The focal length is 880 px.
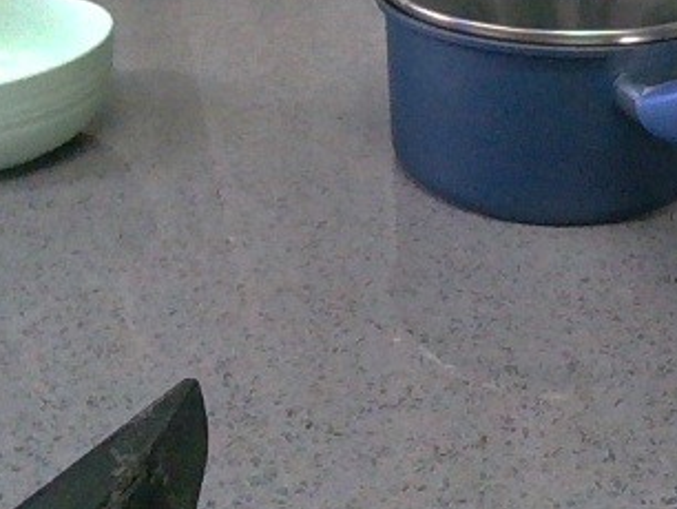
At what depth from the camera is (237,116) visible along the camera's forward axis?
495mm

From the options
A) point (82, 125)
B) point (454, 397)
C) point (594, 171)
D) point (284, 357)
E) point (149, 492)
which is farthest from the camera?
point (82, 125)

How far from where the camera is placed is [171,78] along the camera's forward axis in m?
0.55

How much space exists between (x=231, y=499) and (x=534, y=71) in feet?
0.62

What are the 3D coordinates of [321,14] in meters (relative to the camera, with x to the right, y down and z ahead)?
(-0.011, -0.173, 0.635)

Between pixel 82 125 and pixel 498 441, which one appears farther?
pixel 82 125

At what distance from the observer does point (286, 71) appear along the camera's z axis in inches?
21.55

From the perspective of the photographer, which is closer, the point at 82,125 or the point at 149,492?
the point at 149,492

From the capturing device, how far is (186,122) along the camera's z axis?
49.3cm

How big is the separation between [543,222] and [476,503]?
155 mm

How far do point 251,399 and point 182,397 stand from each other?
209mm

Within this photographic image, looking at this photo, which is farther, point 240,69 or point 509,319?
point 240,69

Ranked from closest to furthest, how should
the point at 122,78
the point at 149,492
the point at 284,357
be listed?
the point at 149,492, the point at 284,357, the point at 122,78

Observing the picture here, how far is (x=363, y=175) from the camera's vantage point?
42.8cm

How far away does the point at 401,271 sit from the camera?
35.9 centimetres

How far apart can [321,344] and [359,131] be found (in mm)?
175

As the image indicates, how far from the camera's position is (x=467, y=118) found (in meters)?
0.36

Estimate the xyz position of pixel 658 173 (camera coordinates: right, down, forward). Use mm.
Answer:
(136, -34, 360)

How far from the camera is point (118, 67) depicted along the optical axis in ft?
1.87

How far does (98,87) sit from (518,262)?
227 millimetres

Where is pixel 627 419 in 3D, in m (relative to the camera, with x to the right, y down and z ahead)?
(0.093, 0.054, 0.278)

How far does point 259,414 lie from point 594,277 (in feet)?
0.46

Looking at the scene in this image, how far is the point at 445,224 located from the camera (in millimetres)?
386
